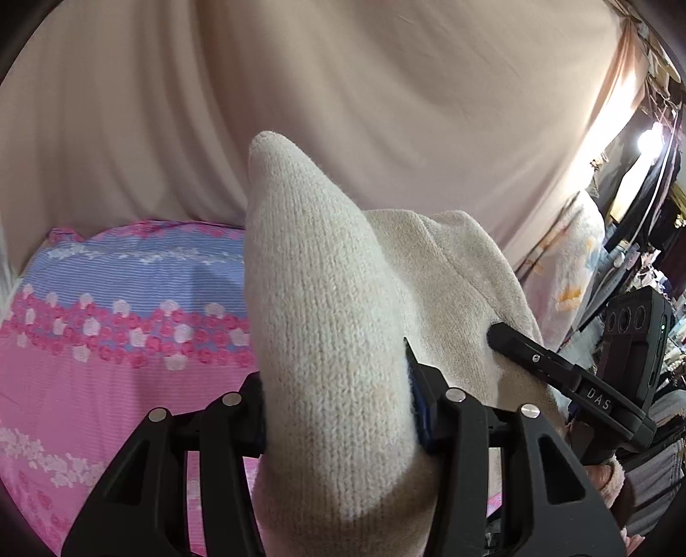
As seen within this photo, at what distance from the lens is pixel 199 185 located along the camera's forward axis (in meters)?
0.46

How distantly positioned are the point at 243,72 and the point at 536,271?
1024mm

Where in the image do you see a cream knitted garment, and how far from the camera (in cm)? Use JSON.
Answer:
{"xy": [330, 325], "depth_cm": 7.6}

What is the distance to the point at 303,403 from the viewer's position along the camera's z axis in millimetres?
68

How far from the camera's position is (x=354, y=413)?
0.217ft

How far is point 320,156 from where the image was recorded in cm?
40.4

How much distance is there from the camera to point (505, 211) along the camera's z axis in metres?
0.60

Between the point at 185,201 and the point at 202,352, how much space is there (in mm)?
341

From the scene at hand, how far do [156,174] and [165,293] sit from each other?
246mm

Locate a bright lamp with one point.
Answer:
(649, 139)

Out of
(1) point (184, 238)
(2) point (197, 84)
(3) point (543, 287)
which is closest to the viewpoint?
(2) point (197, 84)

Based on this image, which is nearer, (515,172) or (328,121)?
(328,121)

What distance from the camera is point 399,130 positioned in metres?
0.39

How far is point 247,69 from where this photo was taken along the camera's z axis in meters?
0.28

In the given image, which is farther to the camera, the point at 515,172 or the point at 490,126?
the point at 515,172

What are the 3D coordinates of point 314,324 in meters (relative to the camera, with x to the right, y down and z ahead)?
(-0.008, 0.014, 0.076)

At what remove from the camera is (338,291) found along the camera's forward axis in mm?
80

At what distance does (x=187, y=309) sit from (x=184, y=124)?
1.087 ft

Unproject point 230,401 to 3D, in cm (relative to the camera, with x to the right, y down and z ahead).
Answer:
(-3.6, 4.0, 7.3)
